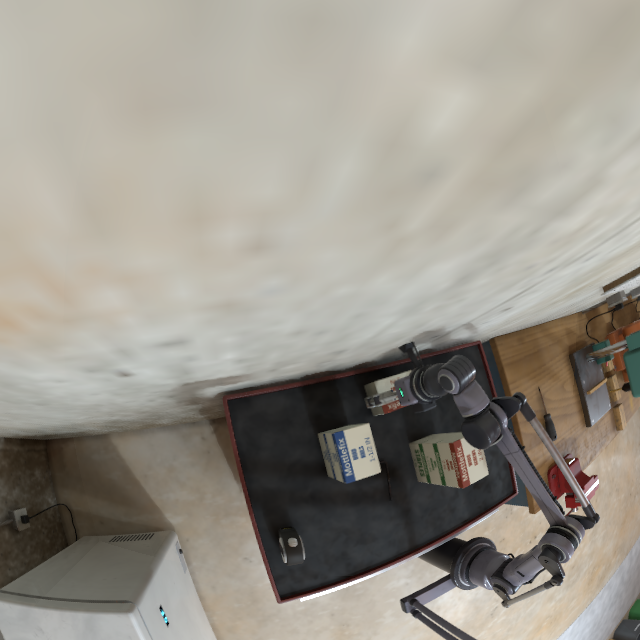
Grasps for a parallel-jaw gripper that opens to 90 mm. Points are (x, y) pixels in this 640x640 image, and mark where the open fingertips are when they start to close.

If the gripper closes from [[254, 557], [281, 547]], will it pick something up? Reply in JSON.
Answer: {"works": false, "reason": "finger_hits_object"}

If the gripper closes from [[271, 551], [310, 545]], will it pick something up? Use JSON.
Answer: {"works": true}

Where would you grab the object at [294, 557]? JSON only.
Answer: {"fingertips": [[275, 548], [306, 544]]}

